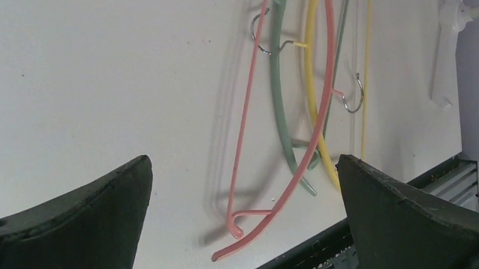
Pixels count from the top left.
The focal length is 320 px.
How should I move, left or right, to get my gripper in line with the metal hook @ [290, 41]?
Right.
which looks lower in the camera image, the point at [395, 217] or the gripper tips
The point at [395, 217].
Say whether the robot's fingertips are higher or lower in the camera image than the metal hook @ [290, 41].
Lower.
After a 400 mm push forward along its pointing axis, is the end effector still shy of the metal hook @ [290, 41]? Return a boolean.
False
